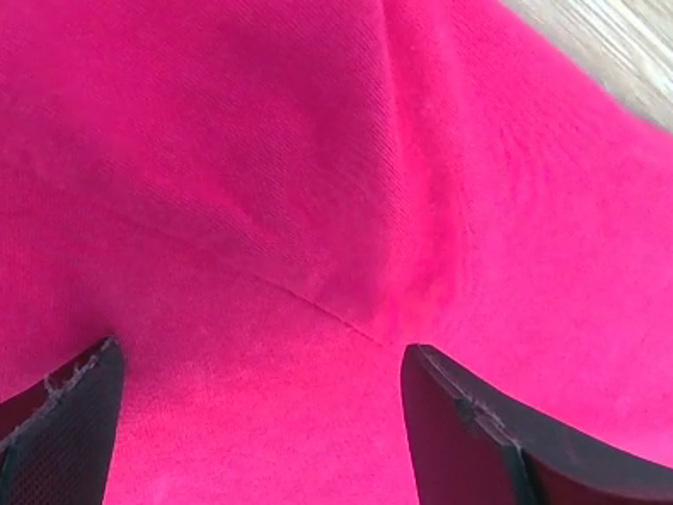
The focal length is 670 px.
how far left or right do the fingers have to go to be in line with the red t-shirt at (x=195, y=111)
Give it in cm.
left: 1.4cm
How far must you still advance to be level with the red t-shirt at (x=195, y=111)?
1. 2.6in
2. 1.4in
2.
